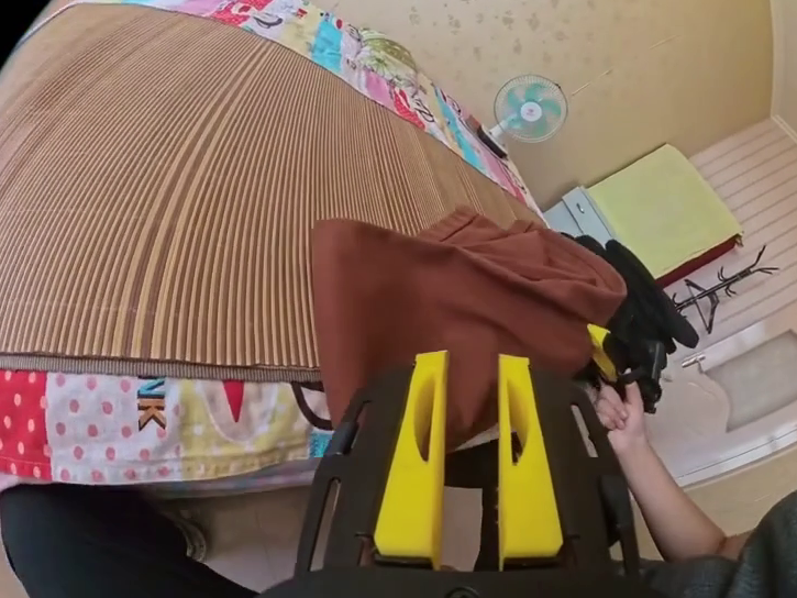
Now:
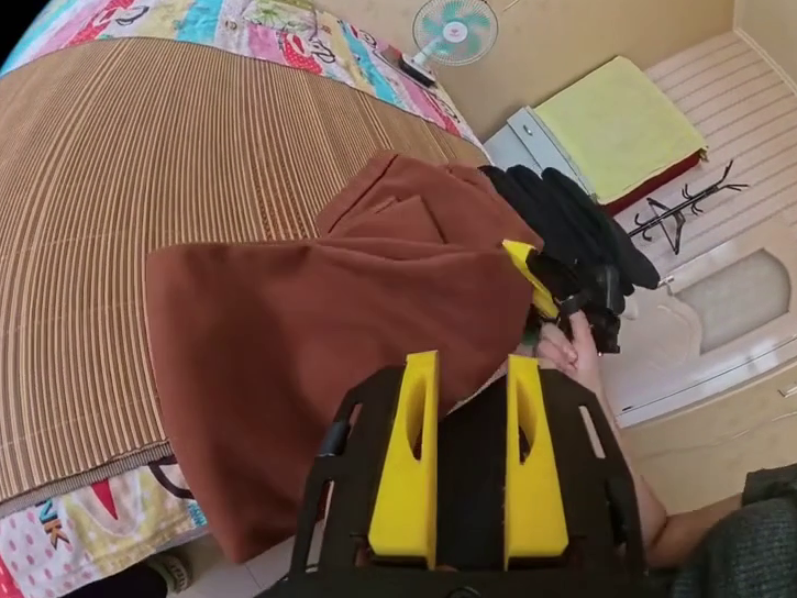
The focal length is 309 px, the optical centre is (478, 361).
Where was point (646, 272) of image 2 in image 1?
[686, 331]
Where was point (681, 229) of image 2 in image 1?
[714, 309]
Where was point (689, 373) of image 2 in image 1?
[713, 451]
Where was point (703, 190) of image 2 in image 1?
[737, 273]
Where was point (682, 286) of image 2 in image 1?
[712, 364]
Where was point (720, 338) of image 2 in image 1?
[746, 416]
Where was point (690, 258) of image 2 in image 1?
[722, 339]
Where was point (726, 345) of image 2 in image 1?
[751, 424]
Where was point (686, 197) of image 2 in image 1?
[721, 279]
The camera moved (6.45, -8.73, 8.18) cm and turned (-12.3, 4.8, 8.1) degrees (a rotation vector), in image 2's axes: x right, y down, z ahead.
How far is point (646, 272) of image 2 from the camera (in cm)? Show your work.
Same point in image 1: (686, 331)
Lens distortion: too large to triangulate
Estimated depth ≈ 52.5 cm
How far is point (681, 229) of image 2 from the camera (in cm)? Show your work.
Same point in image 1: (714, 309)
Lens distortion: too large to triangulate
Estimated depth ≈ 172.7 cm
